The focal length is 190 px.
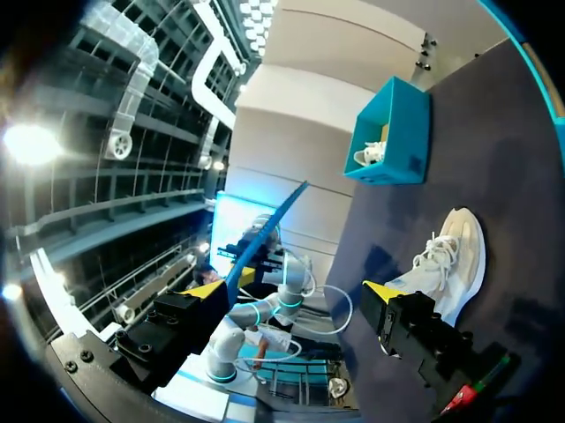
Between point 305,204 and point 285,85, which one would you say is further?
point 305,204

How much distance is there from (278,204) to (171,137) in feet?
16.194

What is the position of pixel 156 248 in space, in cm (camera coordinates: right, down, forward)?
(-465.7, 105.9, 495.5)

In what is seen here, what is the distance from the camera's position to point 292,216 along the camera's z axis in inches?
84.43

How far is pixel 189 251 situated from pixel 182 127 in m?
4.881

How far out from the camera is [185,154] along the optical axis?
557.8cm

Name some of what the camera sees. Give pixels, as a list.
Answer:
- shoe (453,259)
- insole (265,231)

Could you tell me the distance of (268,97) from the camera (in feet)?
5.090

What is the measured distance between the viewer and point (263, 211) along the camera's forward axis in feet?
5.841

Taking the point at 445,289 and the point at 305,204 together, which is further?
the point at 305,204

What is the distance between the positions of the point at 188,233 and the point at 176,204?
1.489 metres

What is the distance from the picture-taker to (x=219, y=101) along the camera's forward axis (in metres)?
4.948

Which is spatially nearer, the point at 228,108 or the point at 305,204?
the point at 305,204

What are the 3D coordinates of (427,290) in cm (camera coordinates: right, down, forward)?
(18.7, 10.4, 19.7)

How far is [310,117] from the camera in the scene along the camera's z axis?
5.141 ft

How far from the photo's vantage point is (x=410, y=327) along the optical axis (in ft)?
0.173

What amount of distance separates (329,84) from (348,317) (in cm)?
213.0

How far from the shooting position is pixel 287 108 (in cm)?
155.6
